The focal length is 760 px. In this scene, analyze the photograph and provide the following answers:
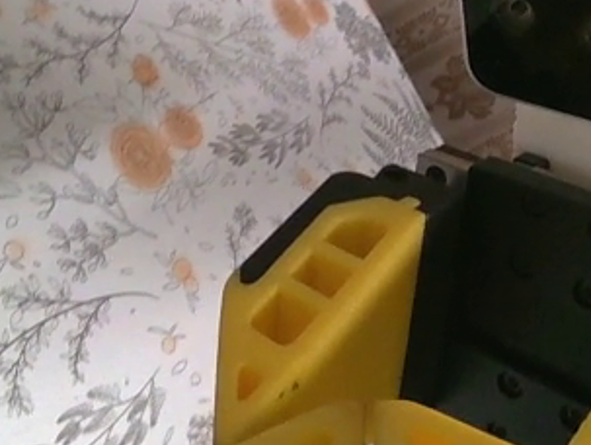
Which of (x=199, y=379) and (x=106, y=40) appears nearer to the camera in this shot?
(x=199, y=379)

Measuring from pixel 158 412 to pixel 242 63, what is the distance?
24.4 centimetres

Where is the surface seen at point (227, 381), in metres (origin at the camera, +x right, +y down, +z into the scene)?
(-0.011, 0.026, 0.132)

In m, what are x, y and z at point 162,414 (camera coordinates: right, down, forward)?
(-0.062, 0.090, 0.374)

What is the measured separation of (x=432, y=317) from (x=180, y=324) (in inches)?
9.70

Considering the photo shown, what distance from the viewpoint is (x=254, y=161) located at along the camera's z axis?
1.602 ft

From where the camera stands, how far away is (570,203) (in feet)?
0.496

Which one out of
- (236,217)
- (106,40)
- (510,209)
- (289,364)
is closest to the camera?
(289,364)

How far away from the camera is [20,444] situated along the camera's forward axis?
1.048ft

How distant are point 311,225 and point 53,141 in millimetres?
257

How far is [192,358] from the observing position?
39.8 centimetres

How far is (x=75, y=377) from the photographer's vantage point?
1.135 feet

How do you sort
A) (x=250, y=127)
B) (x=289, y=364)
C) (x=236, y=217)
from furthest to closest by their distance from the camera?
(x=250, y=127), (x=236, y=217), (x=289, y=364)

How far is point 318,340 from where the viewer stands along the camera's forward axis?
5.29 inches

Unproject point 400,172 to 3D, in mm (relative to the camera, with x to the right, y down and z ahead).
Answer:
(24, -11, 169)

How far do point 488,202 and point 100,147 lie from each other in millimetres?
277

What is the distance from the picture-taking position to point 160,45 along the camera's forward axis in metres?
0.459

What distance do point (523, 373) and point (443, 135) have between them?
61.3 centimetres

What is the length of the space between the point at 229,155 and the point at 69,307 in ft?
0.504

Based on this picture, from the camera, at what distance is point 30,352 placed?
334 millimetres

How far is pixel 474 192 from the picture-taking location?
16.6cm

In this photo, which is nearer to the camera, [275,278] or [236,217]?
[275,278]

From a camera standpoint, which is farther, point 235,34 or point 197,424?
point 235,34
